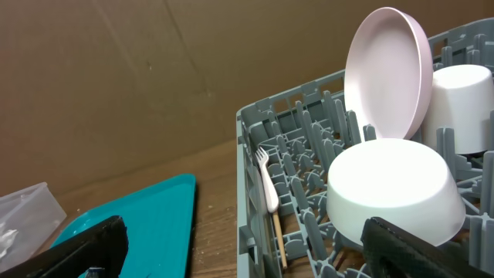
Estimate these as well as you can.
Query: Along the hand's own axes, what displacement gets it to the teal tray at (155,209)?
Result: left 176 mm; down 257 mm; forward 311 mm
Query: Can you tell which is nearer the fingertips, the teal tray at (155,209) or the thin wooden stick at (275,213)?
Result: thin wooden stick
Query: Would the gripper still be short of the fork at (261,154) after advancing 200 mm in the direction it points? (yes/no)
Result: yes
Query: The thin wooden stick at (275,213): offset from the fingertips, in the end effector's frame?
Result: right 38 mm; down 153 mm; forward 183 mm
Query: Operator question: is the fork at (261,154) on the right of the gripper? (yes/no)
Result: yes
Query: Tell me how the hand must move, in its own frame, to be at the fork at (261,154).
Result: right 27 mm; down 141 mm; forward 321 mm
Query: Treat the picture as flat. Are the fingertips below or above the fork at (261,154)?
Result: below
